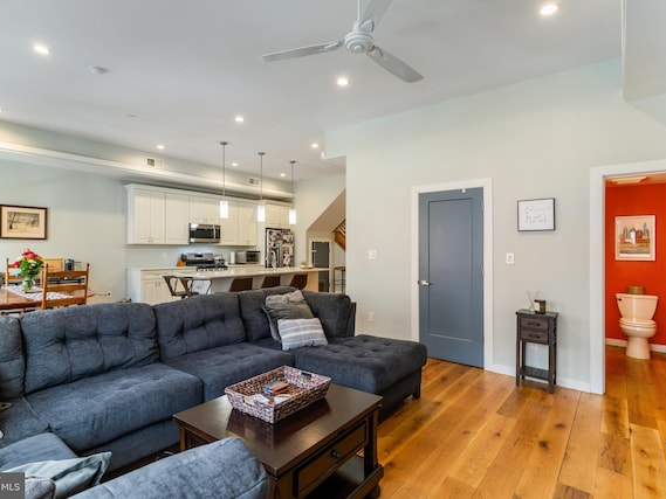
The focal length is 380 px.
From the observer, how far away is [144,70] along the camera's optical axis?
3501 millimetres

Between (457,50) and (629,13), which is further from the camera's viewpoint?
(457,50)

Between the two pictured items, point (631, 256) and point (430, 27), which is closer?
point (430, 27)

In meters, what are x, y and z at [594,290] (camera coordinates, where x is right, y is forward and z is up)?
(2.41, 3.58, -0.38)

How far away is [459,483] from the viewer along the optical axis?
2.15m

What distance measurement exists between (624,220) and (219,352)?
5219 mm

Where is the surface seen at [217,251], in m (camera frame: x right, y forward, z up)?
(-2.52, 8.05, -0.05)

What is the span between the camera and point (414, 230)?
466cm

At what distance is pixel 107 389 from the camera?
6.98 ft

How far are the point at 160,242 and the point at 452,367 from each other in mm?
5377

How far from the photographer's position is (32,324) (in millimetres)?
2238

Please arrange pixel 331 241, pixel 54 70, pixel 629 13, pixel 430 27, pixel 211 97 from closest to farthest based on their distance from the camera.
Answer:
pixel 629 13, pixel 430 27, pixel 54 70, pixel 211 97, pixel 331 241

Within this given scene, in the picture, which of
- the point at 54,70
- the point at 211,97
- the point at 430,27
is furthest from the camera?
the point at 211,97

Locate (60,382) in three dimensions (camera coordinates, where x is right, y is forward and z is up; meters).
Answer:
(-1.66, 2.22, -0.81)

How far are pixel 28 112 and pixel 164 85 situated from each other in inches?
81.8

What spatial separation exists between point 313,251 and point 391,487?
7032mm

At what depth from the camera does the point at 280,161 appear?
23.7 ft

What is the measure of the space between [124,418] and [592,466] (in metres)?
2.74

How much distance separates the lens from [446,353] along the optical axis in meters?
4.45

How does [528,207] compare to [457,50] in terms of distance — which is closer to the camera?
[457,50]

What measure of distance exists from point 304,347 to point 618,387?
9.79 feet

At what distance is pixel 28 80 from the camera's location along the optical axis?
11.9 feet

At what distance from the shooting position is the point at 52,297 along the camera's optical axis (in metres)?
3.82
